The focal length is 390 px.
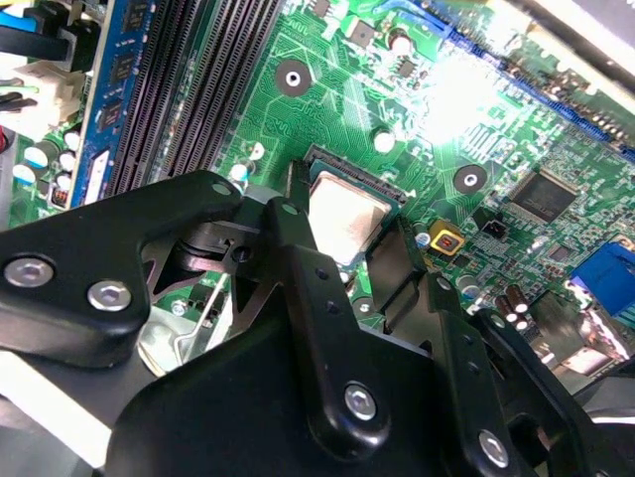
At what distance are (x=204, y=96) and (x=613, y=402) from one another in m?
0.17

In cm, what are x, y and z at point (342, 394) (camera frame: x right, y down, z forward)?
(0.4, 2.5, 6.3)

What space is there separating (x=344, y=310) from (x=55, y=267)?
53 millimetres

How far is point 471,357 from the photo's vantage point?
3.57 inches

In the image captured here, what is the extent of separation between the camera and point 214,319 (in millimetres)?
173

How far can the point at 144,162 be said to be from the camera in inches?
5.61

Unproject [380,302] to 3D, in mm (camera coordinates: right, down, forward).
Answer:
(22, 23, 138)

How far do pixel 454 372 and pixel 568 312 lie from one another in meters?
0.11

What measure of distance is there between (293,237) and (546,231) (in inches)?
4.59

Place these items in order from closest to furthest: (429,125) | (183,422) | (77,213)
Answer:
(183,422), (77,213), (429,125)

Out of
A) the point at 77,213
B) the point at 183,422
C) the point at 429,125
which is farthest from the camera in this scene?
the point at 429,125

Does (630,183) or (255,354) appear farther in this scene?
(630,183)

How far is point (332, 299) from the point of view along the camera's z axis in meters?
0.08

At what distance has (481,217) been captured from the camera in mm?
158

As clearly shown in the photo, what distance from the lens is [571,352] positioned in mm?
153

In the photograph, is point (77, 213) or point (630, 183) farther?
point (630, 183)

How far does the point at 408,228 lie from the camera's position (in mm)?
149

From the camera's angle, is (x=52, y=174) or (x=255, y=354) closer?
(x=255, y=354)

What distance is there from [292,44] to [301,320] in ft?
0.30

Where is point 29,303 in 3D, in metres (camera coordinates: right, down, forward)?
(-0.042, 0.010, 0.057)

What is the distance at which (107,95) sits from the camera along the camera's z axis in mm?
111

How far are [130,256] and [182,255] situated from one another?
0.03 m

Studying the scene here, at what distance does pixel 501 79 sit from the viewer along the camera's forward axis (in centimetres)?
12.9
